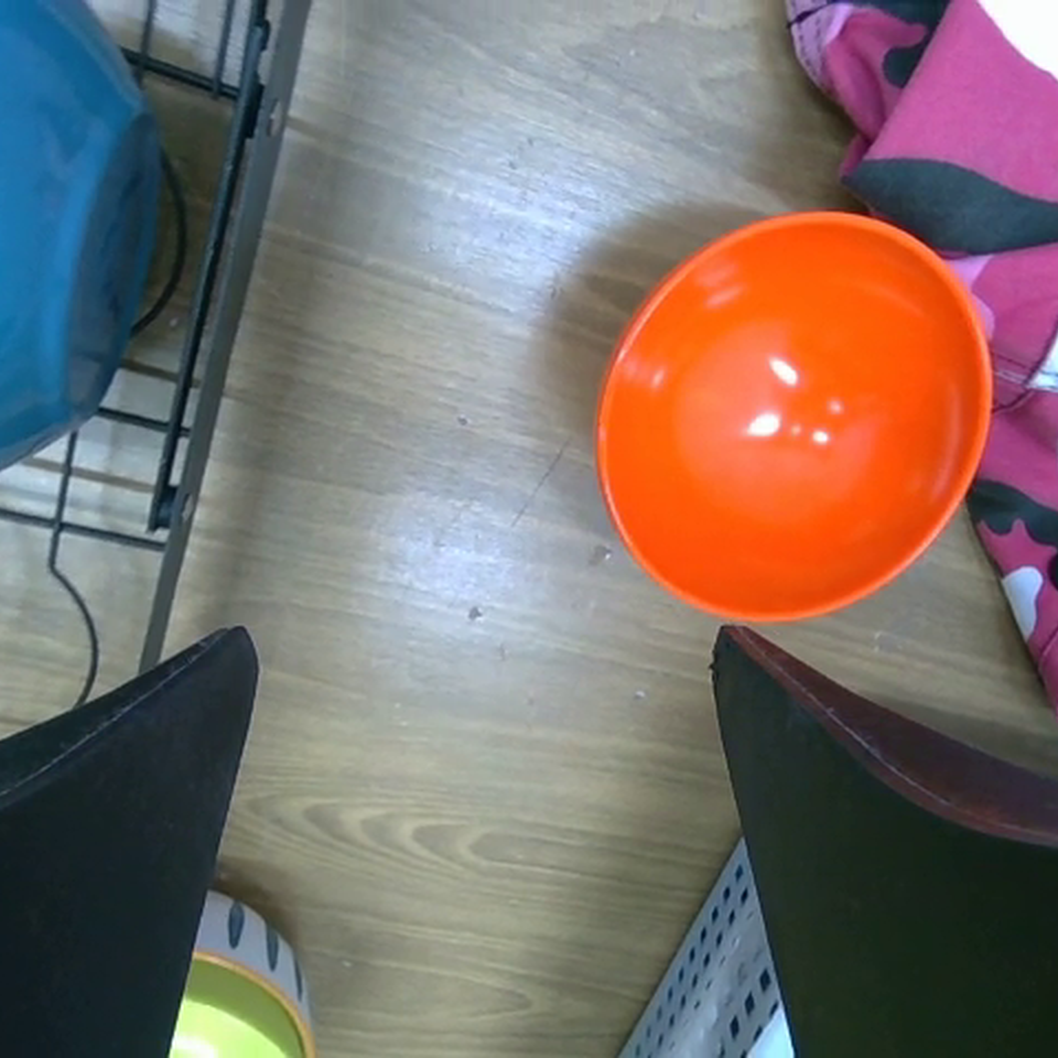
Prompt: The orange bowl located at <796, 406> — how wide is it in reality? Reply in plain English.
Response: Roughly 11.1 cm.

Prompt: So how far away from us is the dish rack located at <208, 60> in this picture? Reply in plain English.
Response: Roughly 23.2 cm.

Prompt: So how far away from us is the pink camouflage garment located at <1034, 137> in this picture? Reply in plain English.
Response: It's 21.8 cm away.

